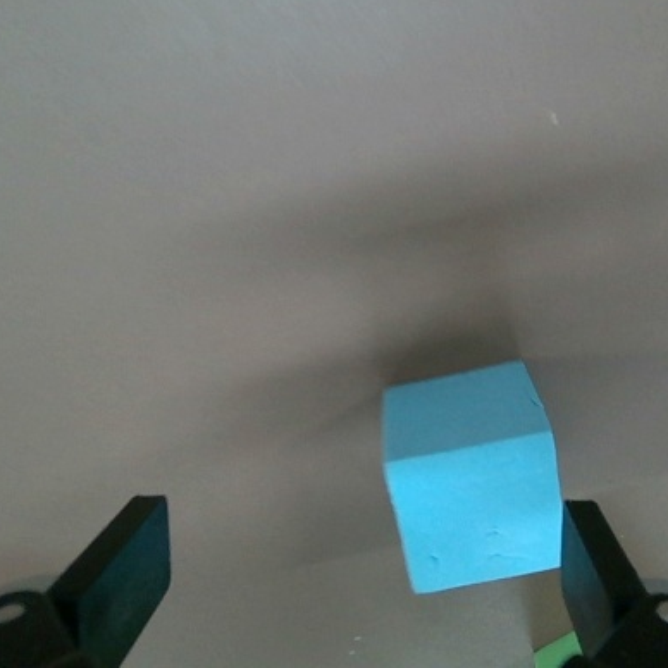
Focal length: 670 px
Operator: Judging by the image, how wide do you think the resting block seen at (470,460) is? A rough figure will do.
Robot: 6 centimeters
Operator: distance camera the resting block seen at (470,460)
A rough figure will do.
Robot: 24 centimeters
